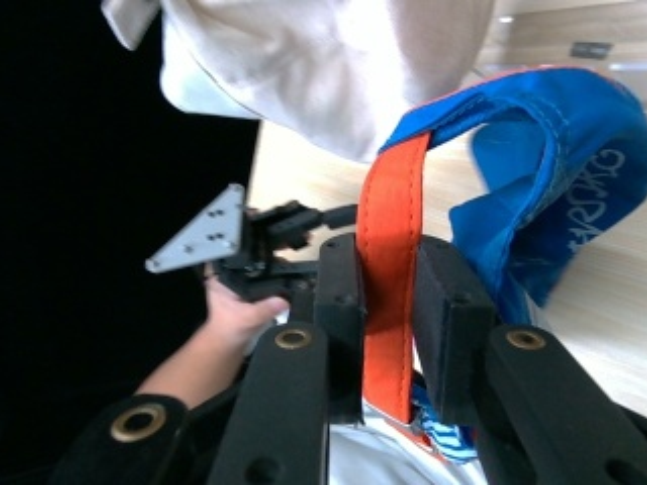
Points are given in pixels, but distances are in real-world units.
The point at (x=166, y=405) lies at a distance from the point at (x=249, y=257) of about 12.2 inches.
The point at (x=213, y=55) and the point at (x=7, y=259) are 38.6 inches apart.
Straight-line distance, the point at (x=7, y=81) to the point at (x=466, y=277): 42.1 inches.
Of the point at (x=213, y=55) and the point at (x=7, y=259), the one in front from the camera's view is the point at (x=213, y=55).
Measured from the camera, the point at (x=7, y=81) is 34.6 inches away.
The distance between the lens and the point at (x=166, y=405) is 2.4 inches.
